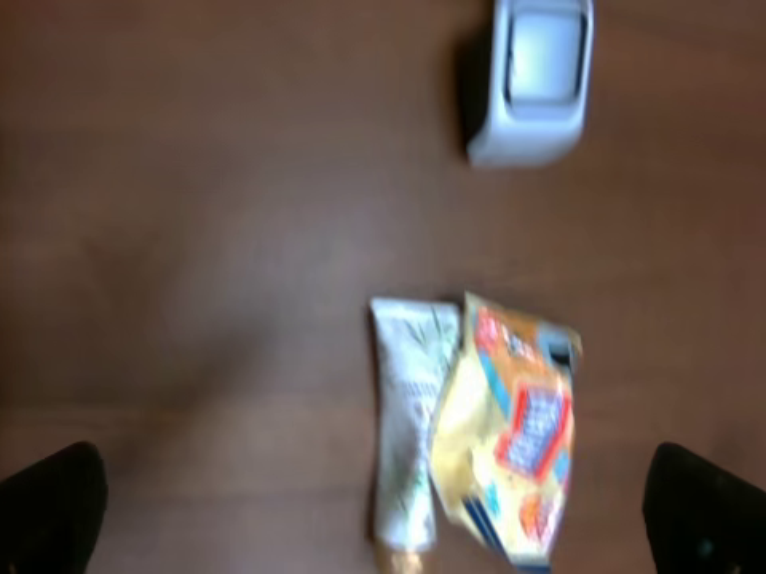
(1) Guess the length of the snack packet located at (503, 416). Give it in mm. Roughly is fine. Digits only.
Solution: 189
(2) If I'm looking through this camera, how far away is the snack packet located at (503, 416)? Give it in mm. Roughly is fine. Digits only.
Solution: 426
